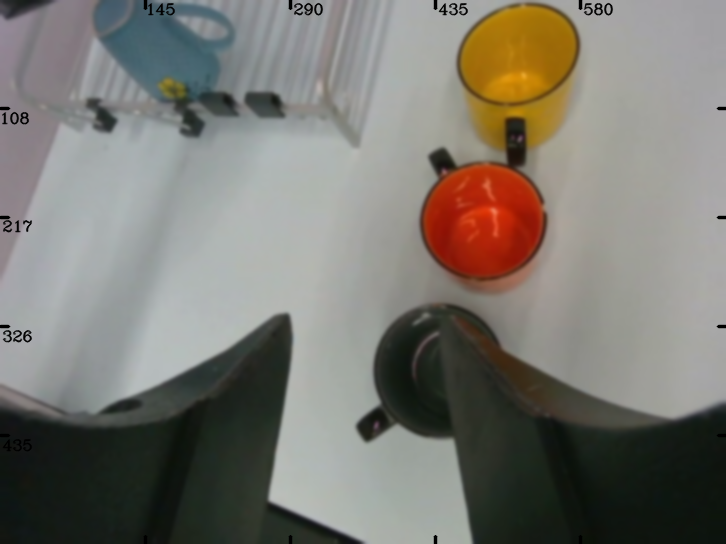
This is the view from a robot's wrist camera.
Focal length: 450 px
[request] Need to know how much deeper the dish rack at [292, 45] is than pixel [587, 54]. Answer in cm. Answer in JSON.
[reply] {"estimate_cm": 11.3}
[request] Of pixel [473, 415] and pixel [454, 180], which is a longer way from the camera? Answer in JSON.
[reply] {"estimate": "pixel [454, 180]"}
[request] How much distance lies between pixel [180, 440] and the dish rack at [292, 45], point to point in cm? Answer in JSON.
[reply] {"estimate_cm": 53.2}
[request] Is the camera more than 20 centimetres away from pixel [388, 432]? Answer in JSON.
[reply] {"estimate": true}
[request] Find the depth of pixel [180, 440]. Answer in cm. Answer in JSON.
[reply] {"estimate_cm": 6.5}
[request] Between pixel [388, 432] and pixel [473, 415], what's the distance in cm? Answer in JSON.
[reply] {"estimate_cm": 29.7}
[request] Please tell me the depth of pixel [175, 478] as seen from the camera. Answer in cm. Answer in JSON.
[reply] {"estimate_cm": 6.3}
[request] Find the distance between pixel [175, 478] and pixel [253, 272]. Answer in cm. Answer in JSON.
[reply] {"estimate_cm": 41.1}
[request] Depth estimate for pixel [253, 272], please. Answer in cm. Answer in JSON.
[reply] {"estimate_cm": 46.3}
